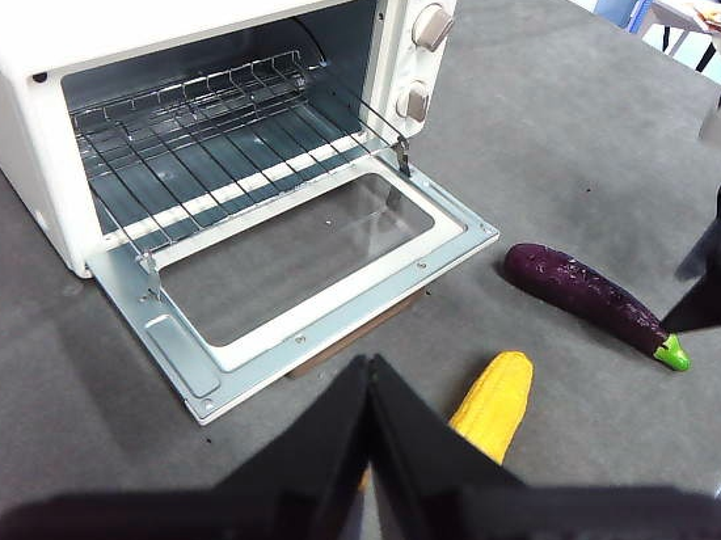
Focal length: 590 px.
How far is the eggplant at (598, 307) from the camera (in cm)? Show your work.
True span ≈ 3.8 cm
Edge pixels: (591, 321), (612, 282)
Apparent span = √((612 − 591)² + (321 − 282)²) = 44 px
Distance from the camera = focal length × true span / apparent span = 590 × 3.8 / 44 = 51.0 cm
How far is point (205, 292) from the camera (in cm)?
48.8
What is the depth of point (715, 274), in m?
0.387
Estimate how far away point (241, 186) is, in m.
0.505
